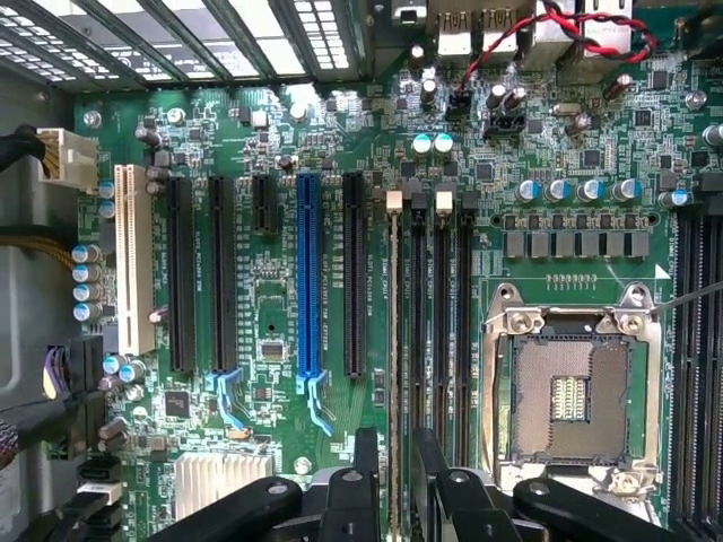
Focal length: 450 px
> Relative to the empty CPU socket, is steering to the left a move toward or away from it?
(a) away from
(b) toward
(a) away from
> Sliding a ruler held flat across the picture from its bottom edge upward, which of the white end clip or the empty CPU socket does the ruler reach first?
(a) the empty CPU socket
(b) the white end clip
(a) the empty CPU socket
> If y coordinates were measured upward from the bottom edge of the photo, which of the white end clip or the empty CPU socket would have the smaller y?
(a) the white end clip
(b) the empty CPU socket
(b) the empty CPU socket
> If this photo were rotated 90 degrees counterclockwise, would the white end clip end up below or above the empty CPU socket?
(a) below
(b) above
(a) below
